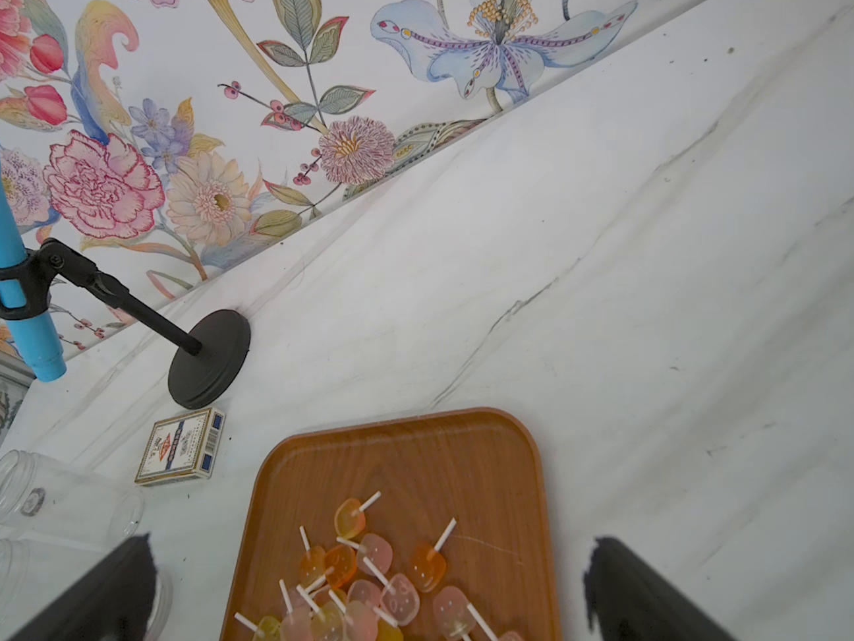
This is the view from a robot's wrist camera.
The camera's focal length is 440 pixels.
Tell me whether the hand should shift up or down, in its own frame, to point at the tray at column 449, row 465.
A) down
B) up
A
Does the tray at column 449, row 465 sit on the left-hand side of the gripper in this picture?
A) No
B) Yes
A
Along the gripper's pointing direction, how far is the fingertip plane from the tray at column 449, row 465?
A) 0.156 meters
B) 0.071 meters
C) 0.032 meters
A
